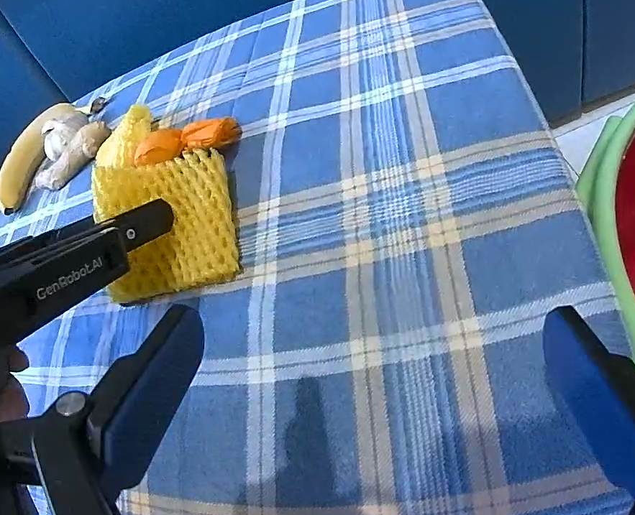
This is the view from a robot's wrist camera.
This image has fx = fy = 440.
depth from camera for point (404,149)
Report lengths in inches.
8.5 in from the camera.
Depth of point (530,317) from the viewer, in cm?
Approximately 15.2 cm.
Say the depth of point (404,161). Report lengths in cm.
Close to 21.2 cm.
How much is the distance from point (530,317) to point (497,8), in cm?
Just about 60.2 cm.
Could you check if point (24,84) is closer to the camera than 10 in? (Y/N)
N
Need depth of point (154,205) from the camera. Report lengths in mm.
About 219 mm.
